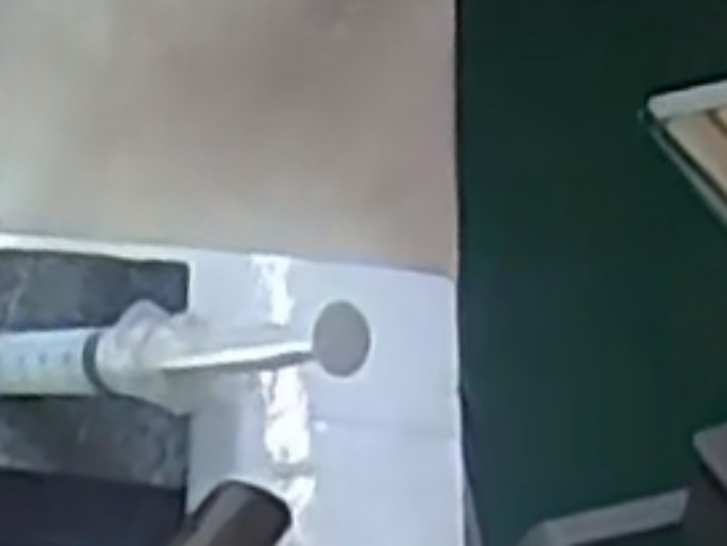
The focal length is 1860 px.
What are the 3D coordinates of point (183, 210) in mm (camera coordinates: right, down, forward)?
(-64, -23, 661)

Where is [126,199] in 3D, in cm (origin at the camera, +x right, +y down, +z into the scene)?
(-8.4, -2.6, 65.8)

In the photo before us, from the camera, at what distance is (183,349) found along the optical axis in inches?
16.93

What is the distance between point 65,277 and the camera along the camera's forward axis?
0.556m

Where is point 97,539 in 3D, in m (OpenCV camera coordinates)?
(-0.072, 0.072, 0.497)

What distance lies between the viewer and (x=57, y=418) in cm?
49.6

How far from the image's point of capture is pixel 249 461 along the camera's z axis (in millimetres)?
535

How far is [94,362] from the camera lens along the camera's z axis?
45.1 cm

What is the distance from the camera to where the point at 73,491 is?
48.6cm

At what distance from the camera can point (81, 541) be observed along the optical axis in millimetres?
498

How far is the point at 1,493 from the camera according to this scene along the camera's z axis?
0.487 metres

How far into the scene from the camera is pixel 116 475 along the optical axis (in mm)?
483
